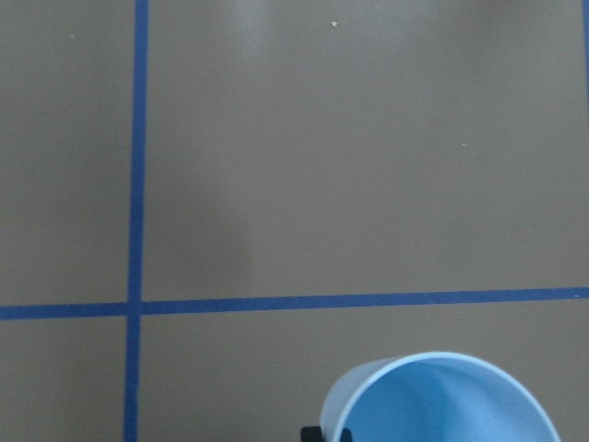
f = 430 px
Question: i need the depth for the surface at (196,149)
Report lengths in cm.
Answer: approx. 33.2 centimeters

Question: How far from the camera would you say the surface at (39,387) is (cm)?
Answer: approx. 30.8 centimeters

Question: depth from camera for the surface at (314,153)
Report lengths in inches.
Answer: approx. 13.6 inches

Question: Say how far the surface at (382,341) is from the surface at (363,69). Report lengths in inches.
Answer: approx. 8.8 inches

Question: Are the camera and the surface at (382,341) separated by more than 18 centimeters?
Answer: yes

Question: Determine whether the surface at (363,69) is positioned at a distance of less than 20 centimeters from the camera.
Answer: no

